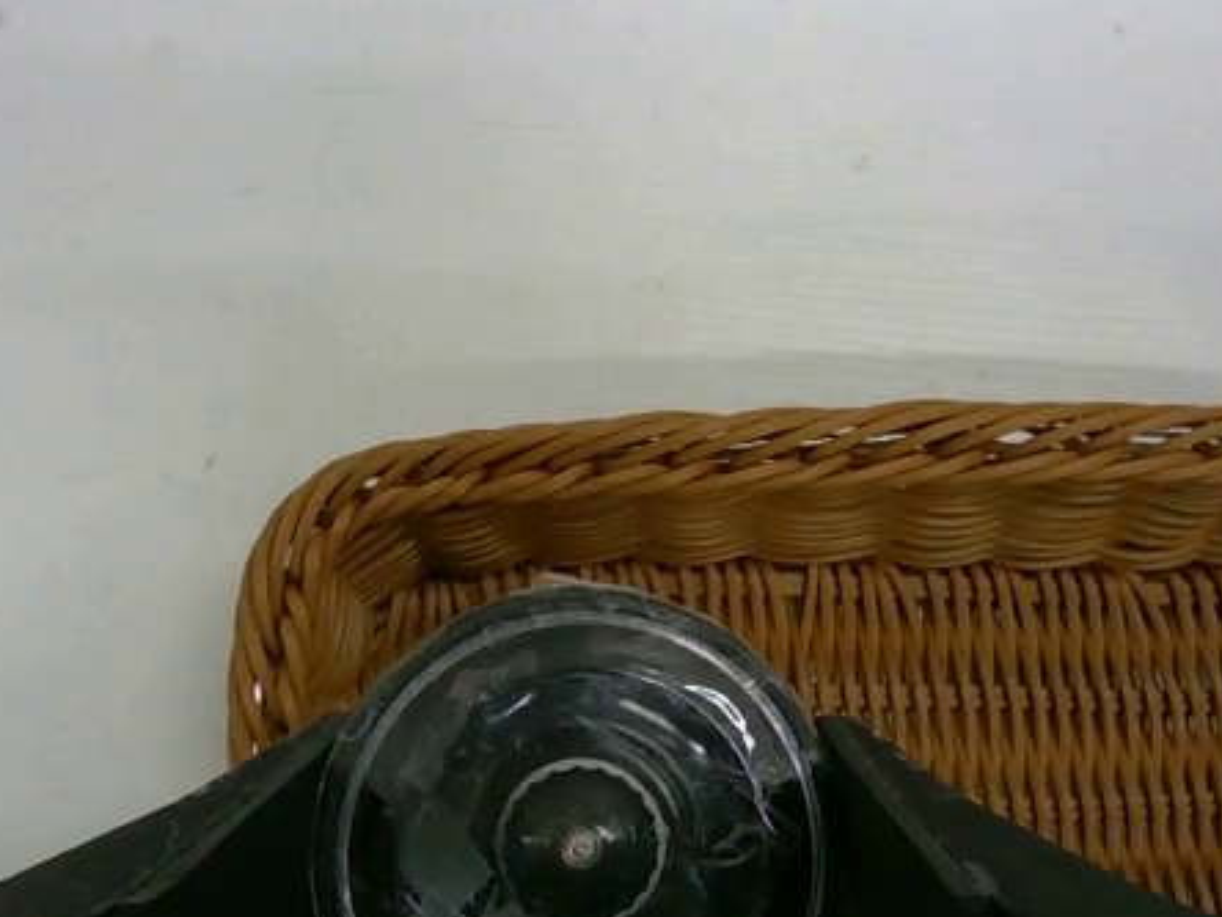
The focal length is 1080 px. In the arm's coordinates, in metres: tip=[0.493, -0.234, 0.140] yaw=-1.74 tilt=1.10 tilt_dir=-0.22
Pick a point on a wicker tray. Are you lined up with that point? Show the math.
Wicker tray: at (1201, 640)
Going straight down, the gripper lands at: (586, 740)
Gap right in the image: about 0.161 m
Gap up in the image: about 0.036 m
Image right, in the arm's axes = (cos(yaw), sin(yaw)) = (cos(-1.74), sin(-1.74)) = (-0.168, -0.986)
Image up, in the arm's axes = (-sin(yaw), cos(yaw)) = (0.986, -0.168)
Move = gap right * image right + gap up * image up = 0.161 * (-0.168, -0.986) + 0.036 * (0.986, -0.168) = (0.008, -0.165) m
Target = tip + move = (0.493, -0.234) + (0.008, -0.165) = (0.501, -0.399) m
Distance to move = sqrt(0.008^2 + (-0.165)^2) = 0.165 m
Lined up (within 0.02 m)? 0.165 >= 0.02, so no
